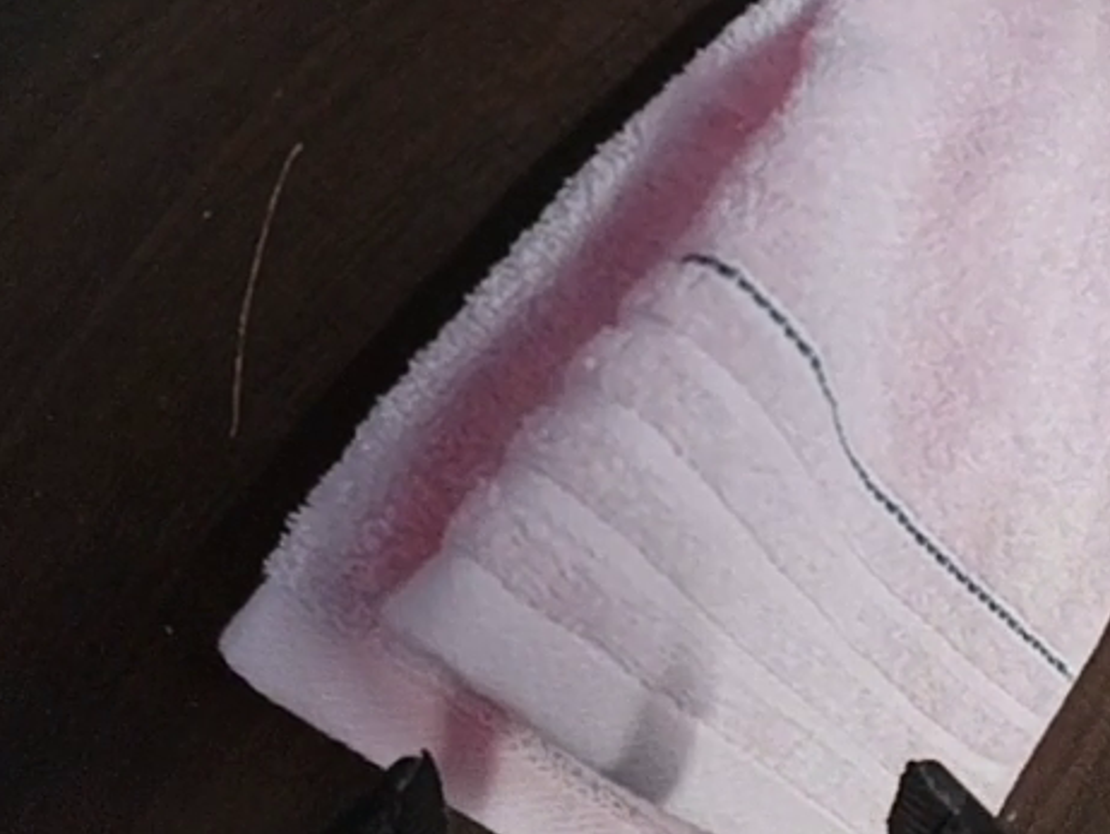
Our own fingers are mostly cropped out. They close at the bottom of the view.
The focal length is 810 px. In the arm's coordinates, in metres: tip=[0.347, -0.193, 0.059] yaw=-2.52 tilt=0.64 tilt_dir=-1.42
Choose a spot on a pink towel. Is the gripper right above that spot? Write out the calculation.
Pink towel: at (760, 501)
Spot straight below the gripper: (603, 736)
Offset right in the picture ≈ 0.026 m
Offset up in the picture ≈ 0.039 m
Picture right, in the arm's axes = (cos(yaw), sin(yaw)) = (cos(-2.52), sin(-2.52)) = (-0.813, -0.582)
Picture up, in the arm's axes = (-sin(yaw), cos(yaw)) = (0.582, -0.813)
Move = offset right × picture right + offset up × picture up = 0.026 × (-0.813, -0.582) + 0.039 × (0.582, -0.813) = (0.002, -0.047) m
New position = tip + move = (0.347, -0.193) + (0.002, -0.047) = (0.349, -0.240) m
Length of the move = √(0.002² + (-0.047)²) = 0.047 m
Lined up (within 0.02 m)? 0.047 ≥ 0.02, so no
